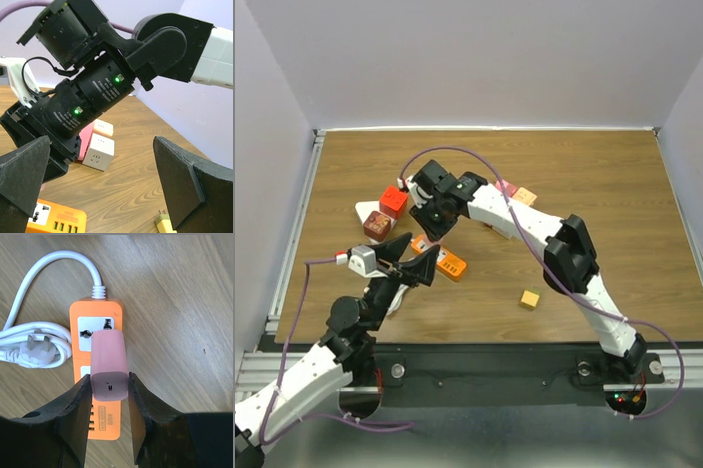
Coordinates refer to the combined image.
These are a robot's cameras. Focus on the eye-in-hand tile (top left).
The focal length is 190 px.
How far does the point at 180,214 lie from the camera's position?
0.099m

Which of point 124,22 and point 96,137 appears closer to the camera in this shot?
point 96,137

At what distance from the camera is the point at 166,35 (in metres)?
0.170

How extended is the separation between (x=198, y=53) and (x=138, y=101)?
2.666 feet

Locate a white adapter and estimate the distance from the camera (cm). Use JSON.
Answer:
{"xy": [98, 151], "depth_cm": 43.0}

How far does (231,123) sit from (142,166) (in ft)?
1.444

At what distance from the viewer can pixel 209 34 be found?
0.179 metres

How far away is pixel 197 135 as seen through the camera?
2.750ft

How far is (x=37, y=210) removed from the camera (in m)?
0.277

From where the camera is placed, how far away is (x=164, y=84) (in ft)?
3.161

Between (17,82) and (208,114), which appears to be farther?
(208,114)

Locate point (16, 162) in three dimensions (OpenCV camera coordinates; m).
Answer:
(-0.051, 0.023, 0.094)

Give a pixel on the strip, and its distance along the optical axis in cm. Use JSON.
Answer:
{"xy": [57, 221], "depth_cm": 27.9}

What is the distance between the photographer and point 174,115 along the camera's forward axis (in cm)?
92.0

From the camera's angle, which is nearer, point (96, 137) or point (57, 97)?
point (57, 97)

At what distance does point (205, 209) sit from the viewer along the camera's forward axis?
0.074 meters

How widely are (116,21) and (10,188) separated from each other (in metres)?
0.761

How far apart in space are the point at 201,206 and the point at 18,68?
21.6 cm

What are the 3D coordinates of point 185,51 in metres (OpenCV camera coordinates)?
(0.066, -0.062, 0.183)
